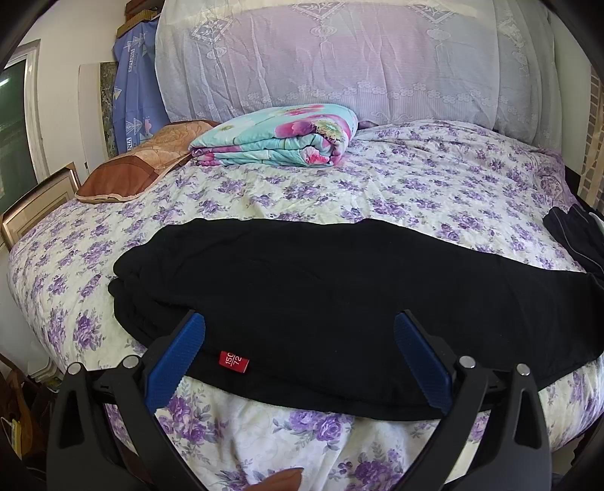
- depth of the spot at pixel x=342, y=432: 126 mm
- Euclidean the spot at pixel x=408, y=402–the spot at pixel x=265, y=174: 492 mm
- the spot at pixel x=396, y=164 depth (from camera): 608 mm
